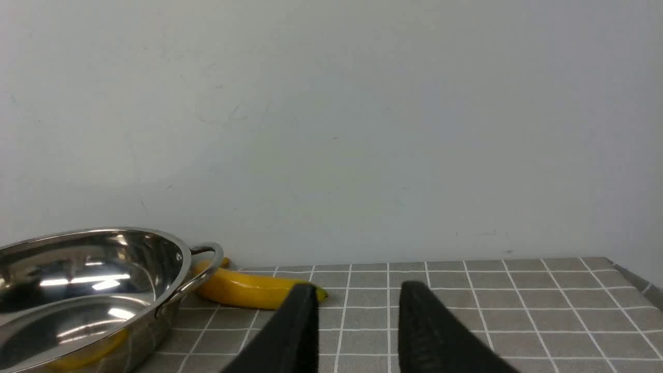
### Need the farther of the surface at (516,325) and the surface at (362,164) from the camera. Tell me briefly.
The surface at (362,164) is further away.

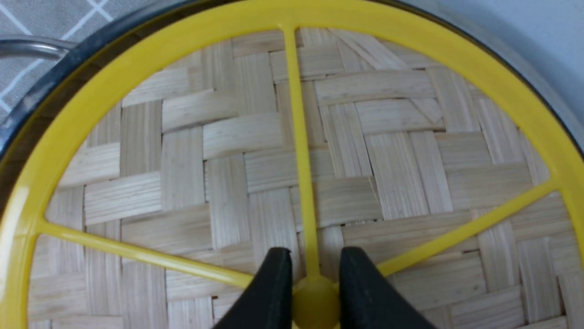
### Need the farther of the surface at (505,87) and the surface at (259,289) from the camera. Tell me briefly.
The surface at (505,87) is further away.

